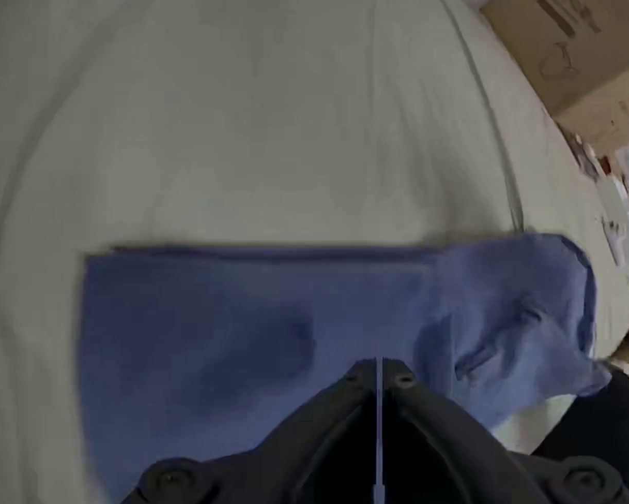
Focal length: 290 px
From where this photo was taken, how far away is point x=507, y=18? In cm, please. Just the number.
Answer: 63.7
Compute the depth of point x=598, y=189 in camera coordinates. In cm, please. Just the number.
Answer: 56.1
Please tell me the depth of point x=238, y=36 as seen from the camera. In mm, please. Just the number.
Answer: 225
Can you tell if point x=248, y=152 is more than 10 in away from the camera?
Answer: No.
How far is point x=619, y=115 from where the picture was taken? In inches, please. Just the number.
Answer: 18.9
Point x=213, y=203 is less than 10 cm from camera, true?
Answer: No.
